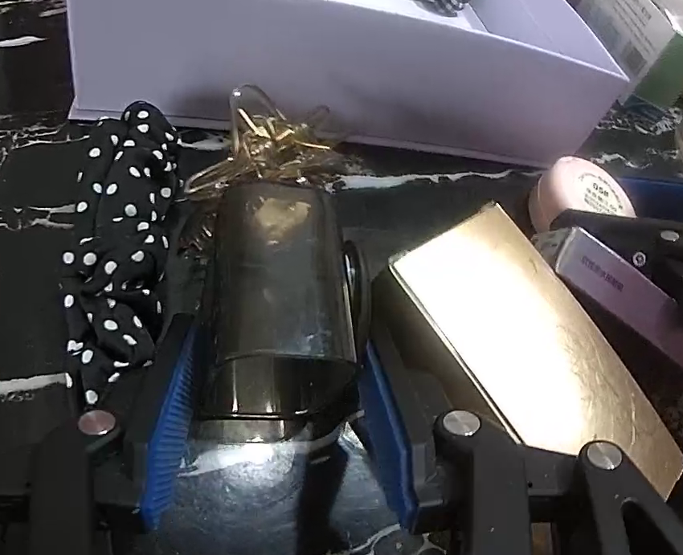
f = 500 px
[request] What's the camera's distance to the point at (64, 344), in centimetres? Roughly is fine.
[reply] 12 cm.
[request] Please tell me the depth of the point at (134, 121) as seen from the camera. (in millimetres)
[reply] 131 mm.
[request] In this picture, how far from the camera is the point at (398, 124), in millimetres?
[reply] 182 mm.
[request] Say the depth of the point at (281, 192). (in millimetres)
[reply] 107 mm.
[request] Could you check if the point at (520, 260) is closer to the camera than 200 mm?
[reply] Yes.
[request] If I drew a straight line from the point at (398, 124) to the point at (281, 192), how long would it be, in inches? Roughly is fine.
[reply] 4 in.
